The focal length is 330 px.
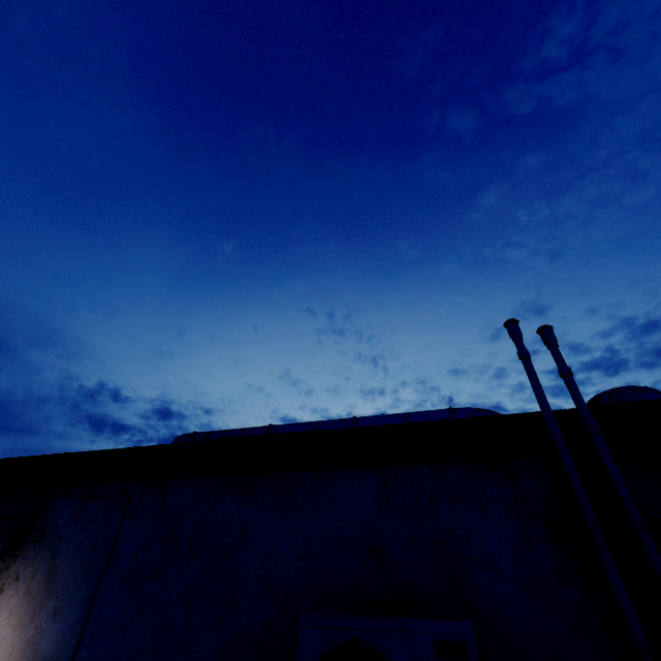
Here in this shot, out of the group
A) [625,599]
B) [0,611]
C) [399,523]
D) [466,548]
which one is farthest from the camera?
[0,611]

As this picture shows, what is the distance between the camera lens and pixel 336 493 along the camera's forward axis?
225 centimetres

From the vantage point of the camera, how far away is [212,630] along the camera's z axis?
1.98 m

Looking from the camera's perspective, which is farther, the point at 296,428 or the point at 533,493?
the point at 296,428

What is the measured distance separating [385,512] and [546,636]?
36.1 inches

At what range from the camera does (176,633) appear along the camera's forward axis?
2020mm

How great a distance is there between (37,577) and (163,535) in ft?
3.41

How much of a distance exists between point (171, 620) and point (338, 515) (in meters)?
1.21

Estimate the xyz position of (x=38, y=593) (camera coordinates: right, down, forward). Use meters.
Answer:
(-2.11, 1.90, 2.39)

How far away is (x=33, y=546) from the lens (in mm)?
2625

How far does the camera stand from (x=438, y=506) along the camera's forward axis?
204 centimetres

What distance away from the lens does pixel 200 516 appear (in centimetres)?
240

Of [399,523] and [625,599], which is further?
[399,523]

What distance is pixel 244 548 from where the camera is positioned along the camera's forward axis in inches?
86.5

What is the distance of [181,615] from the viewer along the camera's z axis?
2070mm

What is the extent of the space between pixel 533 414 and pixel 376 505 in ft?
3.84

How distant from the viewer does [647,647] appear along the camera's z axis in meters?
1.42

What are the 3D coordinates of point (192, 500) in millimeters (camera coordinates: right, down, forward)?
(-1041, 1283, 2496)

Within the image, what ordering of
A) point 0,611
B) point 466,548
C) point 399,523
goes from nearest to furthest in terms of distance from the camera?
point 466,548, point 399,523, point 0,611

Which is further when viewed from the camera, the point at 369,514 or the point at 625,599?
the point at 369,514

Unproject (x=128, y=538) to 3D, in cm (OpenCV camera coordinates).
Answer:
(-150, 155, 246)

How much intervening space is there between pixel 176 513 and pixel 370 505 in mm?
1466

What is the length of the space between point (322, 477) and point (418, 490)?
657mm
